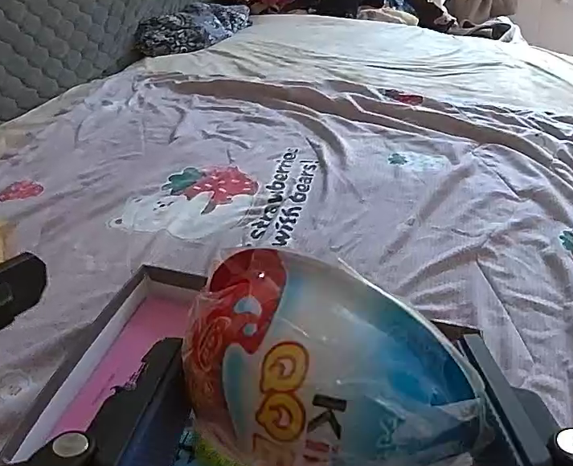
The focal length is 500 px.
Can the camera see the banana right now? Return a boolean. False
i need the depth for the large egg-shaped toy pack seen at (329, 369) 0.084 m
